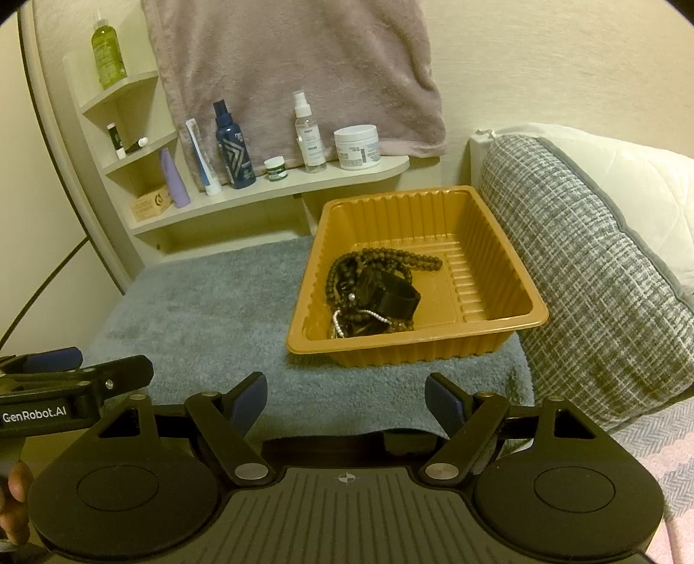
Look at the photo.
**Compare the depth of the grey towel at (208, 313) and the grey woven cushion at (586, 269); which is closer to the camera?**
The grey woven cushion

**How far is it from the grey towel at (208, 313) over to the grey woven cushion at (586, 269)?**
42.1 cm

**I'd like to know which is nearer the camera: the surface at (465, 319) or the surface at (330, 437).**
The surface at (330, 437)

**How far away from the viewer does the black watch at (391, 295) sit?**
29.0 cm

